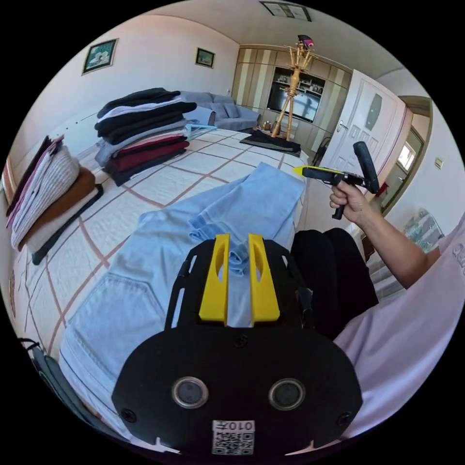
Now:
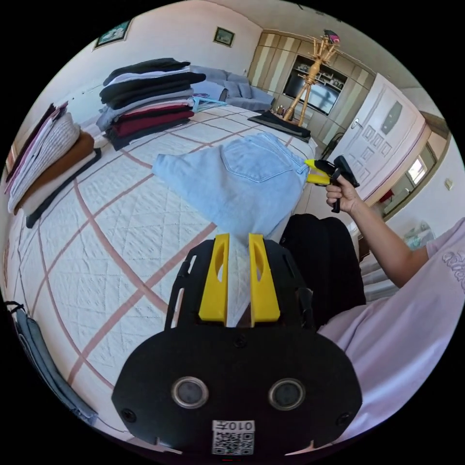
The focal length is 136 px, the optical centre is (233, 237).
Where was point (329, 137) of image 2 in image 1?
[317, 143]
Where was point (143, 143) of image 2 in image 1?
[144, 178]
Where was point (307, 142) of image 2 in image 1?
[299, 156]
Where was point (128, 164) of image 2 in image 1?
[133, 201]
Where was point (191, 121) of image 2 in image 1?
[187, 151]
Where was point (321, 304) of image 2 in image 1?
[335, 315]
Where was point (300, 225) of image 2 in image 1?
[306, 243]
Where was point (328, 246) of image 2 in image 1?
[334, 258]
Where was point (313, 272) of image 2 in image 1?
[324, 286]
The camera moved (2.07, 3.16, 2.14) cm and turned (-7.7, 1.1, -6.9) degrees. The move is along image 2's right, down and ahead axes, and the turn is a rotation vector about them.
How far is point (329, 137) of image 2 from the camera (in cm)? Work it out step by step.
Match in image 1: (317, 143)
Lens distortion: too large to triangulate
Estimated depth ~ 278.5 cm
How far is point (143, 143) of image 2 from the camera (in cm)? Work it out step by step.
Match in image 1: (144, 178)
Lens distortion: too large to triangulate
Estimated depth ~ 42.6 cm
